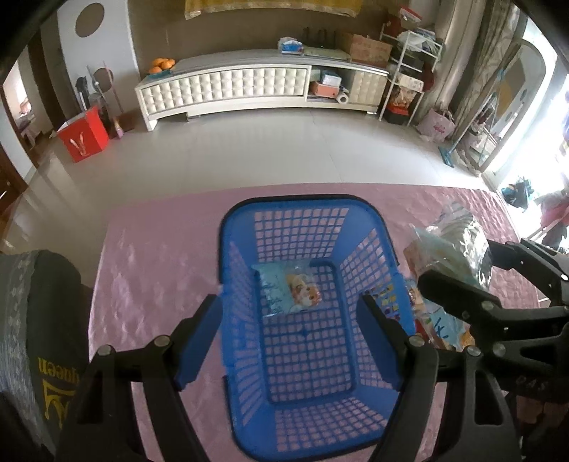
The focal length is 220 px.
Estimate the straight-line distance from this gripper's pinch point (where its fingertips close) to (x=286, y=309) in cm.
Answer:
15.1

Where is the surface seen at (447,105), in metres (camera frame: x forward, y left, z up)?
(1.139, -1.276, 1.050)

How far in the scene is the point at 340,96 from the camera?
1204mm

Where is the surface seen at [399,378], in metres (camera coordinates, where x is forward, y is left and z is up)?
(0.058, -0.040, -0.050)

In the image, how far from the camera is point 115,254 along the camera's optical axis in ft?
0.972

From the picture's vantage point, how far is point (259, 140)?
110.4cm

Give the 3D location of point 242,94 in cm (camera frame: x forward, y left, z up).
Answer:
(110.7, 27.3, 86.9)

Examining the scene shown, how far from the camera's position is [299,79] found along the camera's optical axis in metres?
1.075

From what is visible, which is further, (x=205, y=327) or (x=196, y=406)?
(x=196, y=406)

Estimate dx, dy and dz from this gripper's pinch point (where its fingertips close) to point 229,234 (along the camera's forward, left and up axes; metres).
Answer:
(0.073, 0.055, 0.037)

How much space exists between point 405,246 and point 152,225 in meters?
0.450

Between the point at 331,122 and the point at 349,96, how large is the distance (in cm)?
26.0

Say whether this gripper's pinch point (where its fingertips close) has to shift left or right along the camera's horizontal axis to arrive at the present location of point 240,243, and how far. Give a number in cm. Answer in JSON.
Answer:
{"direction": "left", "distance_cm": 5.2}

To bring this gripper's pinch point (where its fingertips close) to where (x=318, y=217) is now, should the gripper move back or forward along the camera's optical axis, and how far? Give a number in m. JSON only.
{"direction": "forward", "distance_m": 0.115}

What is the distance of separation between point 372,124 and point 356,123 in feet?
0.451

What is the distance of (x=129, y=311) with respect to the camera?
25.6 centimetres

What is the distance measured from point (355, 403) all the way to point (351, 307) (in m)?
0.138

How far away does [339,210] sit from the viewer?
23.8 cm

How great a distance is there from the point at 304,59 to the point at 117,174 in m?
1.272

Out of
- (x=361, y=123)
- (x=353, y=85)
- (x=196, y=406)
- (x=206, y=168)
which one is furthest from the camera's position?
(x=361, y=123)

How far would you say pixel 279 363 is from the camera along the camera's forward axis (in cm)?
24.8

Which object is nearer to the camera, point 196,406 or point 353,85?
point 196,406

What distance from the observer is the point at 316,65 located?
1.028 meters

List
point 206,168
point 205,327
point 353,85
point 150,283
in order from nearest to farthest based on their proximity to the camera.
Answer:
point 205,327 → point 150,283 → point 206,168 → point 353,85

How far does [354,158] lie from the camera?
109.7 centimetres

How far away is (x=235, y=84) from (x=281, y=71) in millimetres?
284

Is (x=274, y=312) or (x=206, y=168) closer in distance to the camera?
(x=274, y=312)
